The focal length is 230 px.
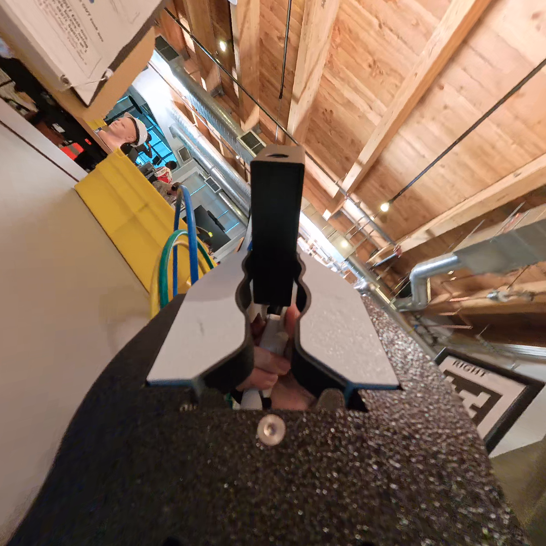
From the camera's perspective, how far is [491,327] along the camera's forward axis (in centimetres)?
322.2

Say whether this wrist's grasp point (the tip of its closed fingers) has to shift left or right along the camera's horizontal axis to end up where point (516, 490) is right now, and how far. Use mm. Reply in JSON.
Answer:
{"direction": "right", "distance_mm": 224}

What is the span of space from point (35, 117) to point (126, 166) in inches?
150.62

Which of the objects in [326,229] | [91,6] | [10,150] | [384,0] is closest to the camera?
[10,150]

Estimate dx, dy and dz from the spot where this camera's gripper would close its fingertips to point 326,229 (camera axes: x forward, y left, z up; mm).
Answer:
(3912, -939, 767)

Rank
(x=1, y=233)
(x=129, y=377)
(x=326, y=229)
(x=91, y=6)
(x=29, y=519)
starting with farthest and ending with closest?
(x=326, y=229) > (x=91, y=6) > (x=1, y=233) > (x=129, y=377) > (x=29, y=519)

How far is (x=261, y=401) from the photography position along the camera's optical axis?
0.632ft

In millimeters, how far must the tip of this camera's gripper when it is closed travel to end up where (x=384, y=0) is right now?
3228

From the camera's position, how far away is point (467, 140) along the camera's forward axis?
2238 mm

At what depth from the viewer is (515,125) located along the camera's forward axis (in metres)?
1.91

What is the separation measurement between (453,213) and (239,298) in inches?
125.24

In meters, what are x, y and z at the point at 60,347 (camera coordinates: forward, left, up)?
(0.126, 0.117, -0.041)

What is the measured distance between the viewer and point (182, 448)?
0.152 ft

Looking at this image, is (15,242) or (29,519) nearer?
(29,519)

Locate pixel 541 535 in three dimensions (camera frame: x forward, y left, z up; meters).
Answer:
(0.172, -0.202, -0.198)

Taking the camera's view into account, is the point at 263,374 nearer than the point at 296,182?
No

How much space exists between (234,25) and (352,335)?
449.6 centimetres

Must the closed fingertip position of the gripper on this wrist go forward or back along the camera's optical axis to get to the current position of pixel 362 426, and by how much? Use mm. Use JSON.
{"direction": "back", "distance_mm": 94}

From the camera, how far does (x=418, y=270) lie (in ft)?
9.28

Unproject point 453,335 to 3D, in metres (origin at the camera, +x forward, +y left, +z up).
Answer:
(3.666, -2.888, -0.999)

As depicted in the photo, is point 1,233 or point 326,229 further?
point 326,229

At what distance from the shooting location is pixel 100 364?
0.469 feet

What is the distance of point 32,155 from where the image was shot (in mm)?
333

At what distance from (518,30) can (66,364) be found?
292.2 cm

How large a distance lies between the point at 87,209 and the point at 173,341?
41.9 cm

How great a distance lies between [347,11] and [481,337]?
13.278 feet

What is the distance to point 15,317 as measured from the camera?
0.383 feet
